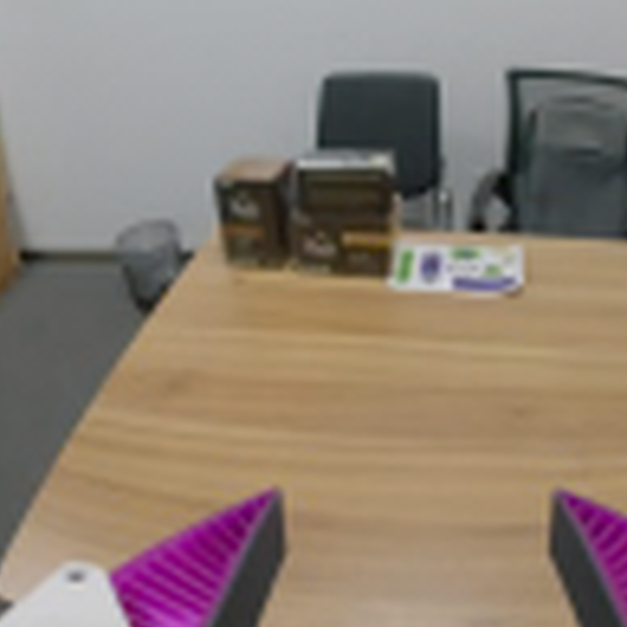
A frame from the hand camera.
Give the pixel coordinates of the long wooden table. Don't guess: give "n/a" if it isn't shown.
(410,410)
Give the pixel coordinates of the small white-blue pack. Don't guess: give "n/a" if it isn't shown.
(462,268)
